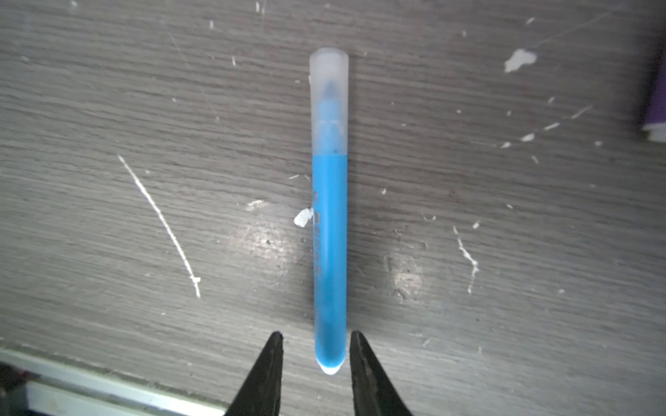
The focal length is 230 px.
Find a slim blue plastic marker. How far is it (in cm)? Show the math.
Location: (329, 61)
Edge pixels: (329, 48), (329, 374)
Apparent size = 374 - 48 = 326 px
True size ≈ 13.2 cm
Distance from the camera = focal length · true size / apparent size = 230 · 13.2 / 326 = 9.3 cm
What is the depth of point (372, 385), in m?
0.07
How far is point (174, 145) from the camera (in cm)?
11.1
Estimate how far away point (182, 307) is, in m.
0.13
